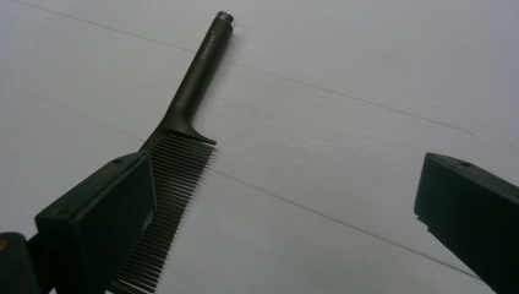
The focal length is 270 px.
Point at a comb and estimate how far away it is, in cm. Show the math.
Position in the image: (180, 148)
Endpoints: (145, 142), (204, 166)
Apparent size = √((204 - 145)² + (166 - 142)²) = 64 px
True size ≈ 4.5 cm
Depth = focal length × true size / apparent size = 270 × 4.5 / 64 = 19.0 cm
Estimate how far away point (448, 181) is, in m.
0.079
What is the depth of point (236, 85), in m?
0.217
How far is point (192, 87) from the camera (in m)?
0.202
